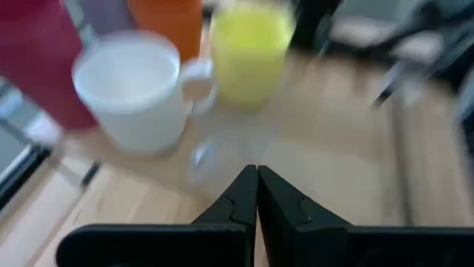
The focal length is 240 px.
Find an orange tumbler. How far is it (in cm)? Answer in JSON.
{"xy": [170, 18], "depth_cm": 23.5}
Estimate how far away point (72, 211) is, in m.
0.361
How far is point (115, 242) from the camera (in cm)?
3.4
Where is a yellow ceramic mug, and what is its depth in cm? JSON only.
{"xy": [252, 29], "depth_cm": 26.5}
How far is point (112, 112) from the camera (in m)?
0.188
